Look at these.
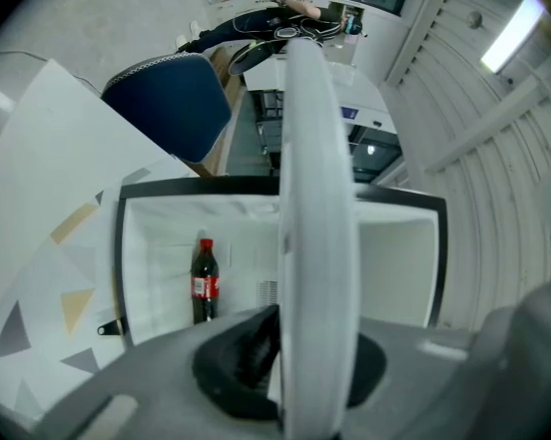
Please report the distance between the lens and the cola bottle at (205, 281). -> 32.0 cm
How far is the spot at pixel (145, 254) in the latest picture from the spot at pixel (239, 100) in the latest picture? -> 299.0 cm
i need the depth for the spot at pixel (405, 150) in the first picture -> 183.0 cm
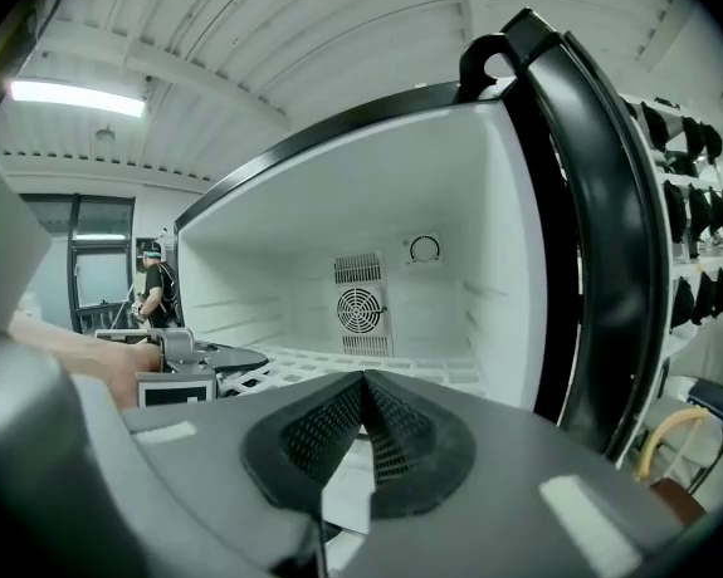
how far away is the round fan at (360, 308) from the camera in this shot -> 37.0 cm
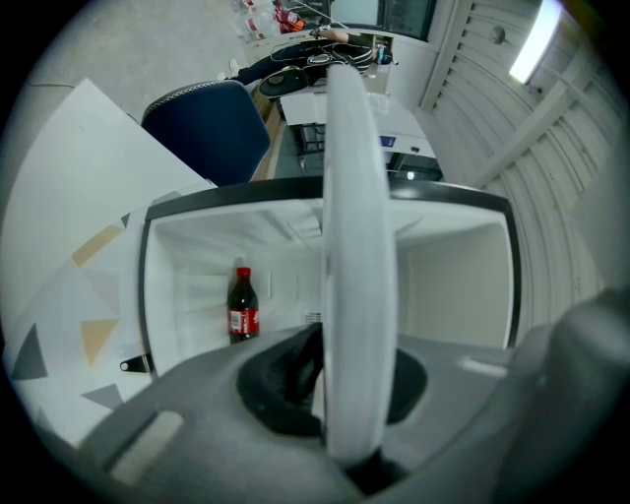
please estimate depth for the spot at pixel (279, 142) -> 217.2 cm
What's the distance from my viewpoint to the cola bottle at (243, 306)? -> 28.6 cm
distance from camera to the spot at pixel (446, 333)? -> 17.5 cm
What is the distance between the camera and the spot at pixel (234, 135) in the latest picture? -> 41.7 cm
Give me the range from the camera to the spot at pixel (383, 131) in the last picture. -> 271.7 cm
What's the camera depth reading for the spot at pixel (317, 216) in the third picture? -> 13.7 cm
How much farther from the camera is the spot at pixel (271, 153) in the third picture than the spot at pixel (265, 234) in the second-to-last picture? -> 183.1 cm
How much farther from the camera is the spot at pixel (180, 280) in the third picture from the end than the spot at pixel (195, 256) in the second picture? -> 4.3 cm
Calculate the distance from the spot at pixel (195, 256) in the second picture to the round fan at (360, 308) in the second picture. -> 30.4 cm
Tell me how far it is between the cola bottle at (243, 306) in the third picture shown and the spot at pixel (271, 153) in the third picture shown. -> 257.1 cm
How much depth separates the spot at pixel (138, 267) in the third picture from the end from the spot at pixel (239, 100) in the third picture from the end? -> 205.0 cm
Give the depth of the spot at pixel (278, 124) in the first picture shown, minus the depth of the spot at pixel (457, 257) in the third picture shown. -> 311.7 cm
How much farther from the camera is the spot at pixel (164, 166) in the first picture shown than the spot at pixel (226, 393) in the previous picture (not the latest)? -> 14.8 cm
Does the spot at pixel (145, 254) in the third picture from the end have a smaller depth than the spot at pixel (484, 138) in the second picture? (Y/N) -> N
